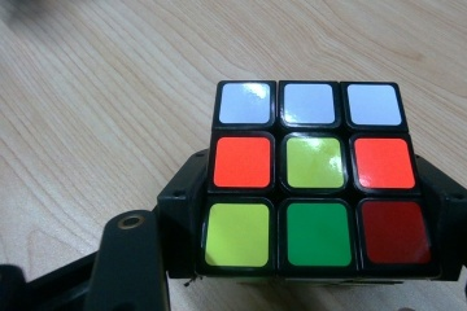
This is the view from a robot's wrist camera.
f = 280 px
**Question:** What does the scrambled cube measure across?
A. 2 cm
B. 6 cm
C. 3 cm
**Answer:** B. 6 cm

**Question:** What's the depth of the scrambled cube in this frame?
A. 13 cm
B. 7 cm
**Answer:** B. 7 cm

